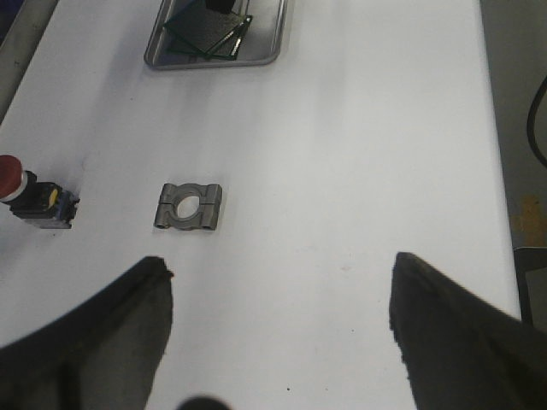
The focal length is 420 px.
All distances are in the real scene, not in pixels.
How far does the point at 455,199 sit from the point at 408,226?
41 millimetres

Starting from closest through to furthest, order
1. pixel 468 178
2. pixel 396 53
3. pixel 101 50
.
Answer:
pixel 468 178
pixel 396 53
pixel 101 50

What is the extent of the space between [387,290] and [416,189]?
8.2cm

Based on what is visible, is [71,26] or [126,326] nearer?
[126,326]

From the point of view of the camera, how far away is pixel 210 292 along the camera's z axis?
0.320m

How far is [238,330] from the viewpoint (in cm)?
30.4

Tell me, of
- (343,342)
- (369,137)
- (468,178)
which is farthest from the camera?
(369,137)

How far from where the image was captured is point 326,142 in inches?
14.11

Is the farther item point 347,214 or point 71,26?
point 71,26

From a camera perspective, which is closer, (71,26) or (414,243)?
(414,243)

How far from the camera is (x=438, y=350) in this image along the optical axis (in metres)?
0.085

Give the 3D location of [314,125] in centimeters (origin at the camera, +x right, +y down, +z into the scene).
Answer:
(3.5, -5.4, 36.8)

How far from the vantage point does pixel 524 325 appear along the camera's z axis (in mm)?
76

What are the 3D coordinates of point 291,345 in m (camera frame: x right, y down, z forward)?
(0.012, 0.109, 0.292)

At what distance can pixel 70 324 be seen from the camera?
7.9 centimetres

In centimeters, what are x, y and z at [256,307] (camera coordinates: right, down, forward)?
(-1.3, 8.7, 30.8)

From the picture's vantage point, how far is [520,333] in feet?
0.238

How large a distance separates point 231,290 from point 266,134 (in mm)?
140

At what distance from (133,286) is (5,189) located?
275 millimetres

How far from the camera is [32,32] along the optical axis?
48.8 cm

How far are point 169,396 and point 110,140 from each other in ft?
0.779

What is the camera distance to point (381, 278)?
0.299 meters

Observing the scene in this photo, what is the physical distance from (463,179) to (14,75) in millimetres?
466
